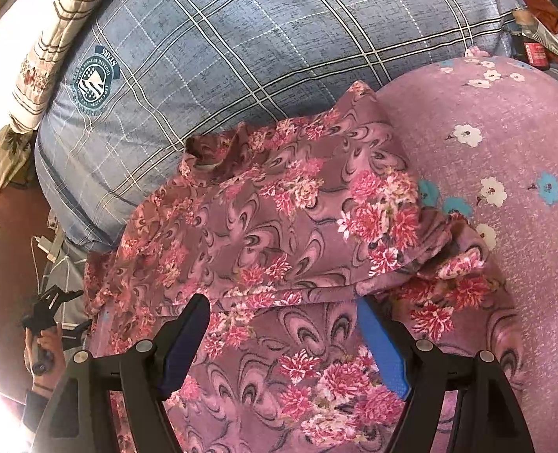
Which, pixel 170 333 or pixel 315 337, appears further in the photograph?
pixel 315 337

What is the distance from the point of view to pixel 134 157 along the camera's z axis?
1.166 ft

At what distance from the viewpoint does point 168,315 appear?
18.6cm

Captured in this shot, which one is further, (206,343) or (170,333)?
(206,343)

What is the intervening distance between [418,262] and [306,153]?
0.421ft

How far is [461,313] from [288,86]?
28.5 centimetres

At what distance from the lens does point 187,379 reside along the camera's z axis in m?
0.153

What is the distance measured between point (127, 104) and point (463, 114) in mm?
440

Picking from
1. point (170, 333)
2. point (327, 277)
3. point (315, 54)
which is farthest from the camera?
point (315, 54)

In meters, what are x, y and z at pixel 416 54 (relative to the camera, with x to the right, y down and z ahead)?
(0.163, -0.207, 0.196)

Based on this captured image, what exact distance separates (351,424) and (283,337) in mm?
65

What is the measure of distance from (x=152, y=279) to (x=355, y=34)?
0.356 m

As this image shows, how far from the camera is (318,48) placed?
221mm

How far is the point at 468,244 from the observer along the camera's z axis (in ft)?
0.282

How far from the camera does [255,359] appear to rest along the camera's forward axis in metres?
0.133

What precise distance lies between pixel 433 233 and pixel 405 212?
0.017 metres

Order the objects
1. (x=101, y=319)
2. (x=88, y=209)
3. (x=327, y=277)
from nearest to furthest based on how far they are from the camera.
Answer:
(x=327, y=277), (x=101, y=319), (x=88, y=209)

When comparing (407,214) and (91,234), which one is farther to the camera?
(91,234)

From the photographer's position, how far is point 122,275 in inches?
11.04

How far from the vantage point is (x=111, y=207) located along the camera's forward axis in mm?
441

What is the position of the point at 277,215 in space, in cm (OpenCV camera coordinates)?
(-0.1, -0.8, 17.2)

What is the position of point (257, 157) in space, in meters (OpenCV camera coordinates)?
(-0.024, -0.077, 0.262)

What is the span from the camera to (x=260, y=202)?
0.186 meters
